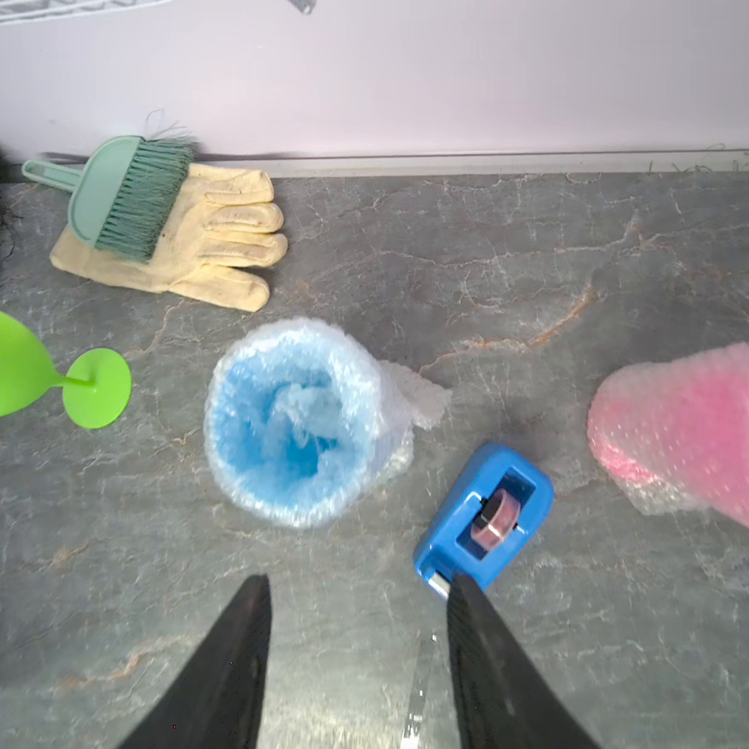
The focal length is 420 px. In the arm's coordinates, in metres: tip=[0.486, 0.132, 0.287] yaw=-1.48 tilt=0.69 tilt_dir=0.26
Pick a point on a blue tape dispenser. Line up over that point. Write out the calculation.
Blue tape dispenser: at (495, 510)
Spot straight below the gripper: (401, 502)
Error right in the image ≈ 0.067 m
Error up in the image ≈ 0.000 m
Image right, in the arm's axes = (cos(yaw), sin(yaw)) = (cos(-1.48), sin(-1.48)) = (0.091, -0.996)
Image up, in the arm's axes = (-sin(yaw), cos(yaw)) = (0.996, 0.091)
Move = error right * image right + error up * image up = 0.067 * (0.091, -0.996) + 0.000 * (0.996, 0.091) = (0.006, -0.067) m
Goal = tip + move = (0.486, 0.132) + (0.006, -0.067) = (0.492, 0.065) m
Length of the move = sqrt(0.006^2 + (-0.067)^2) = 0.067 m
Lined up before the move (within 0.02 m)? 0.067 >= 0.02, so no
